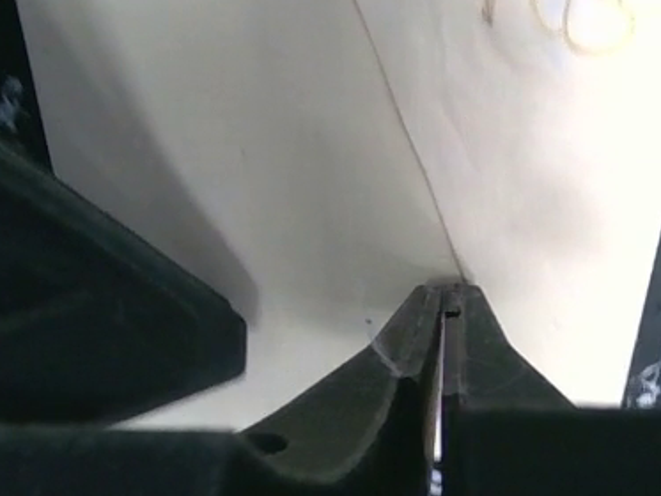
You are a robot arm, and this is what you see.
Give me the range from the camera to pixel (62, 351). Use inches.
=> That's 4.9 in.
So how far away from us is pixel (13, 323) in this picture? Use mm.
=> Roughly 118 mm.
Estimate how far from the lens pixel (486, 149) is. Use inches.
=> It's roughly 5.3 in from the lens.
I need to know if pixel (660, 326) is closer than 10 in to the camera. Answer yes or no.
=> yes
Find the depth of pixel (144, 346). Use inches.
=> 5.3 in, roughly.
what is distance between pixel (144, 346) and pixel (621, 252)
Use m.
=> It's about 0.087 m.
